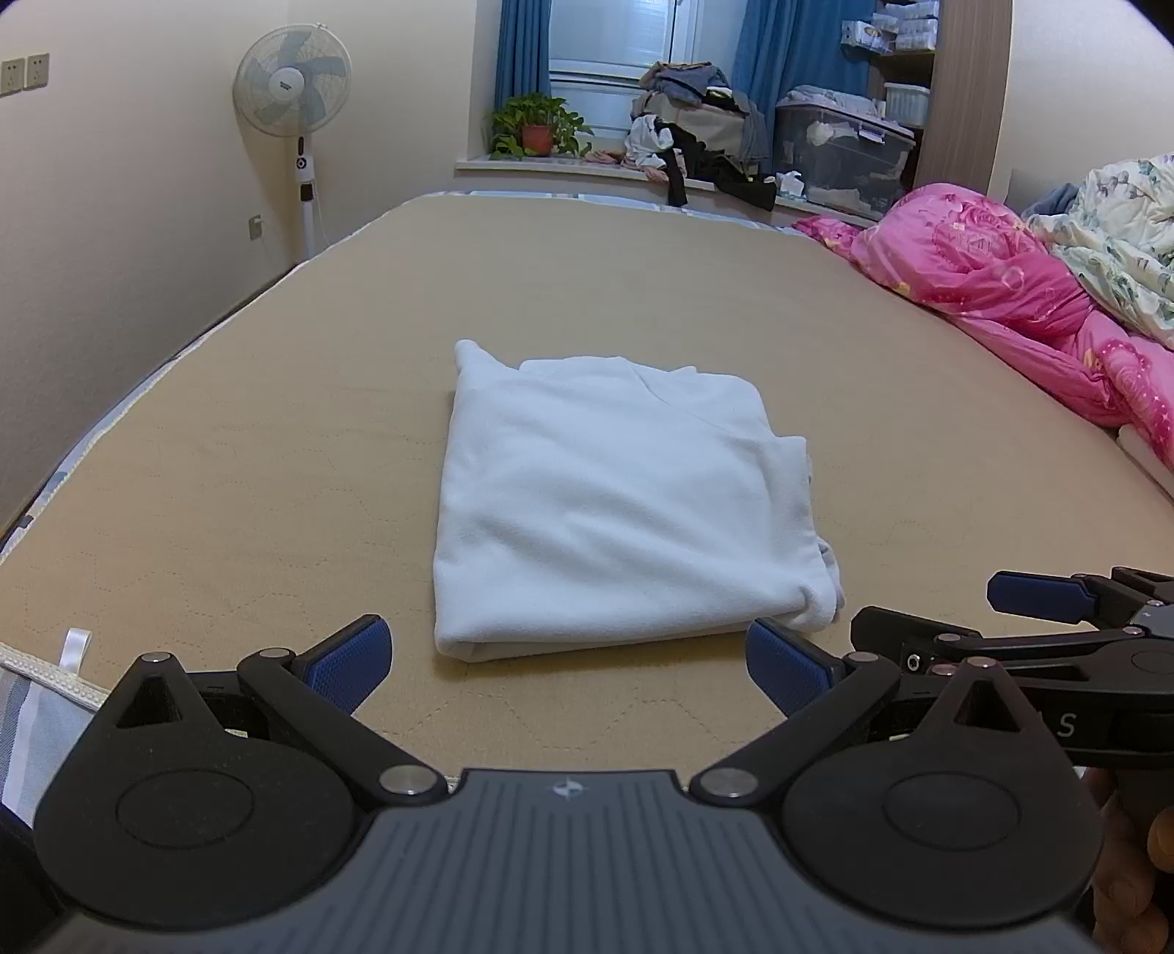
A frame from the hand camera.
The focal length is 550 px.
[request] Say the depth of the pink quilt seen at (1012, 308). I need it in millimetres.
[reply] 848 mm
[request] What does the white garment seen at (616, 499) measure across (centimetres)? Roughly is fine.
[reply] 23 cm
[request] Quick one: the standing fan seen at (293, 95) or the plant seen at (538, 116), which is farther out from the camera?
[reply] the plant
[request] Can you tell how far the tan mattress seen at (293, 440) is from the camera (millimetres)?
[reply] 408 mm
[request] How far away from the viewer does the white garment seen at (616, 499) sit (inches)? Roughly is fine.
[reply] 12 in
